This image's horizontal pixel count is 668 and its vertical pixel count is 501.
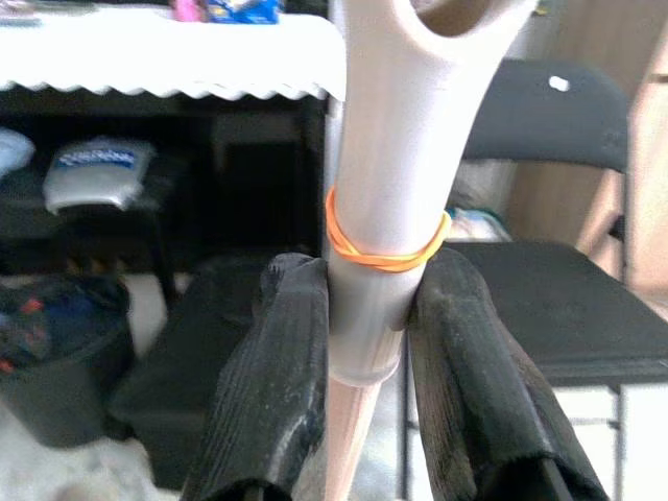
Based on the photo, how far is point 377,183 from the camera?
0.228ft

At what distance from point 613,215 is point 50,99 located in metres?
1.093

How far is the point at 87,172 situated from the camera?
834 millimetres

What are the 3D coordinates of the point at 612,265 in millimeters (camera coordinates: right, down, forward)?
(560, 37, 873)

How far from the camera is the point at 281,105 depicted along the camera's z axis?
0.811 metres

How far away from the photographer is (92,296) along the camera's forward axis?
0.884 metres

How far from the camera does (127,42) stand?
0.733 meters

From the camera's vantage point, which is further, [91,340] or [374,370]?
[91,340]

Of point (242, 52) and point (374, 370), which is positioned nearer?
point (374, 370)

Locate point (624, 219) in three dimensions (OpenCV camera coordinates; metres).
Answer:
(0.551, -0.053, 0.821)

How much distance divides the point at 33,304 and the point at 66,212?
0.211m

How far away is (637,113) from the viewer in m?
1.012

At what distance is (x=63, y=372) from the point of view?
0.771m

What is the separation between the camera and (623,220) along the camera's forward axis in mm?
823

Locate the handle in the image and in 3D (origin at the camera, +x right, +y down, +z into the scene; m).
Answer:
(365, 313), at (0.006, 0.014, 0.090)

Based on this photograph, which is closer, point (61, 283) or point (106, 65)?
point (106, 65)

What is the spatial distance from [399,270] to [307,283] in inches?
0.75

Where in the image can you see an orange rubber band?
(386,261)

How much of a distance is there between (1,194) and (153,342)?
41.2cm
